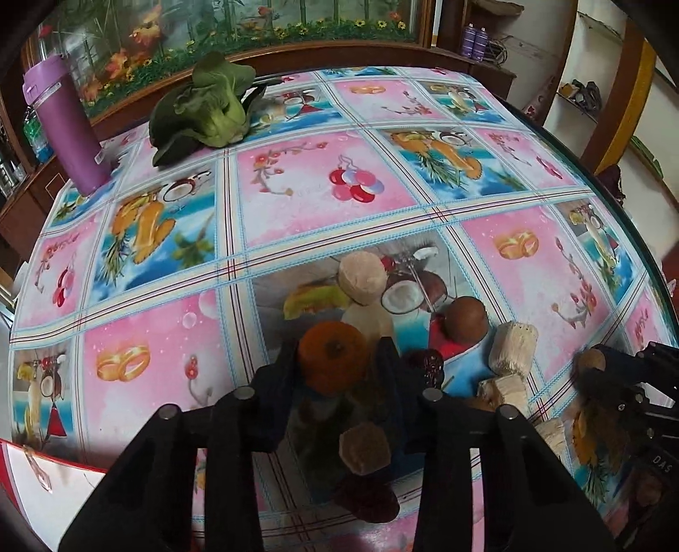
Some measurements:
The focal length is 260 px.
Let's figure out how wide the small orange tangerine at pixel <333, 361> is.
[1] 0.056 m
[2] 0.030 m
[2]

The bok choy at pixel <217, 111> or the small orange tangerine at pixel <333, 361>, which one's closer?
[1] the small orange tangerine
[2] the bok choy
[1]

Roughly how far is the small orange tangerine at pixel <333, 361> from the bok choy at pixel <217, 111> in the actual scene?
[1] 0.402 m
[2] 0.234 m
[2]

